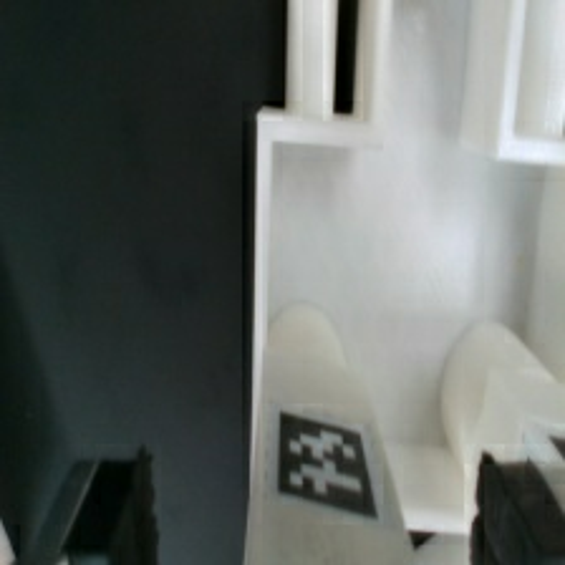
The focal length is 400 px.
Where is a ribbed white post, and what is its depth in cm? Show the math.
Location: (314, 23)
Edges: (289, 58), (335, 59)
Span in the image = sqrt((335 - 289)^2 + (59 - 58)^2) = 46 px
Real span: about 1.4 cm
Depth = focal length * real span / span in the image = 400 * 1.4 / 46 = 12.2 cm
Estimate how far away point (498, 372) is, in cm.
13.1
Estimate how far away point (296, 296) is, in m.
0.146
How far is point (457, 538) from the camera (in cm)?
15.9
